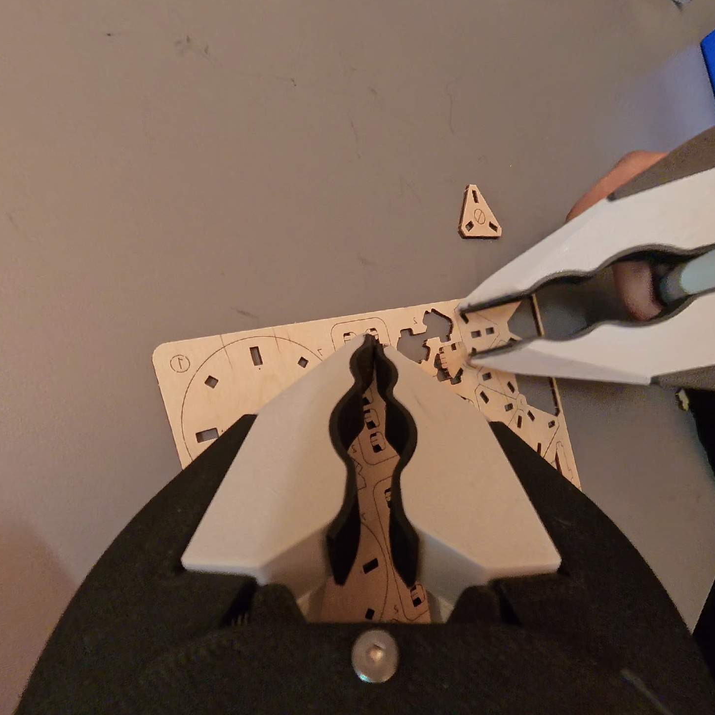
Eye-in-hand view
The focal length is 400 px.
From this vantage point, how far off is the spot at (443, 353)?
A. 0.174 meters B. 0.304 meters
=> A.
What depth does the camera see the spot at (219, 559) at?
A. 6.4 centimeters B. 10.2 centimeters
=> A.
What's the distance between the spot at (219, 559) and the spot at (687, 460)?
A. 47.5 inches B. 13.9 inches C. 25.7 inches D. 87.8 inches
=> B.
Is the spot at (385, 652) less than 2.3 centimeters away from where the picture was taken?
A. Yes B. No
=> B.
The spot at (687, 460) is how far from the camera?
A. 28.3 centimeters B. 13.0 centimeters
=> A.
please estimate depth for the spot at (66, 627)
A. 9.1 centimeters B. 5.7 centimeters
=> B.
